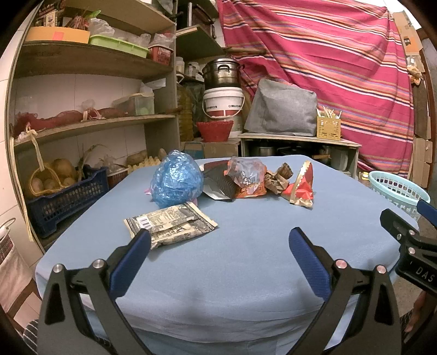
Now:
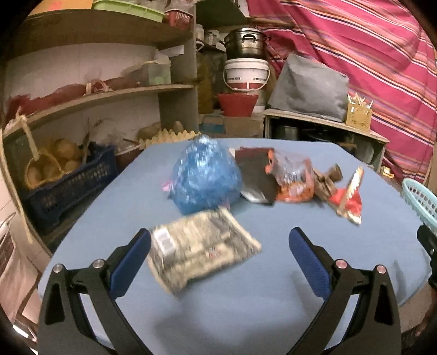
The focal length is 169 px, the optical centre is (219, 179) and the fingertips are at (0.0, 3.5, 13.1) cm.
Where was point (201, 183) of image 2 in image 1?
[173, 183]
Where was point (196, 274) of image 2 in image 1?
[165, 240]
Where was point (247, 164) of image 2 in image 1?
[210, 171]
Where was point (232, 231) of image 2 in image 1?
[196, 216]
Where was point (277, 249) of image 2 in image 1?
[231, 227]
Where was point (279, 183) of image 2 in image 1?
[238, 185]
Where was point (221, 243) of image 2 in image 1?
[186, 223]
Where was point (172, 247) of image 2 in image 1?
[150, 226]
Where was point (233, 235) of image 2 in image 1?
[196, 218]
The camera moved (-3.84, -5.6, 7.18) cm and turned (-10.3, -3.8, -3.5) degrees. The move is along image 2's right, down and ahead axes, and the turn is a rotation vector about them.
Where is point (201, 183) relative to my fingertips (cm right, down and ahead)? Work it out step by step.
Same point in image 1: (173, 183)
Lens distortion: small
Without the rotation = (173, 183) rotated by (10.3, 3.8, 3.5) degrees = (185, 150)
Parallax in y = 150 - 183 = -33 px
Pixels from centre = 150 - 179 = -29 px
Depth = (focal length × move down - pixels from centre × move ahead) / parallax = (169 × (-5.6) - (-29) × 7.18) / (-33) = (-946.4 - (-208.22)) / (-33) = -738.18 / (-33) = 22.4 cm
Right of the camera = (x - centre x) × depth / focal length = (201 - 219) × 22.4 / 169 = -2.4 cm
Down from the camera = (y - centre y) × depth / focal length = (183 - 179) × 22.4 / 169 = 0.5 cm
Offset = (right, down, depth) - fingertips = (-2.4, 0.5, 22.4) - (0.0, 3.5, 13.1) = (-2.4, -3.0, 9.3) cm
Between the fingers? no
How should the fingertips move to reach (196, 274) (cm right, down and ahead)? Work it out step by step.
Same point in image 1: (165, 240)
Lens distortion: too large to triangulate
Estimated depth ≈ 15.0 cm
Right of the camera ≈ -2.3 cm
Down from the camera ≈ 9.6 cm
Offset = (right, down, depth) - fingertips = (-2.3, 9.6, 15.0) - (0.0, 3.5, 13.1) = (-2.3, 6.1, 1.9) cm
Between the fingers? no
